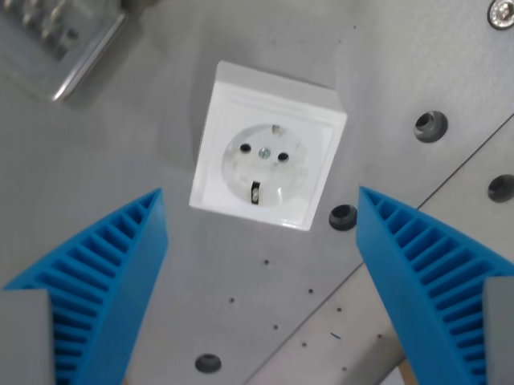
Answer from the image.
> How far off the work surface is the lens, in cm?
25.7 centimetres
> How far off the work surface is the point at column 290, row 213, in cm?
5.1 centimetres
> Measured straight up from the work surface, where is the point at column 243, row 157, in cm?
3.4 centimetres
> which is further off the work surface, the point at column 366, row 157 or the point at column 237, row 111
The point at column 237, row 111
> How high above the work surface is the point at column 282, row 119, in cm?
5.0 centimetres
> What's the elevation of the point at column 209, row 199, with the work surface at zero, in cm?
5.0 centimetres
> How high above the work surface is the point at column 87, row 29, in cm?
1.9 centimetres
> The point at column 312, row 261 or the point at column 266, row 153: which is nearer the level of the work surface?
The point at column 312, row 261
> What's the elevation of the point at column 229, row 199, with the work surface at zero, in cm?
5.1 centimetres
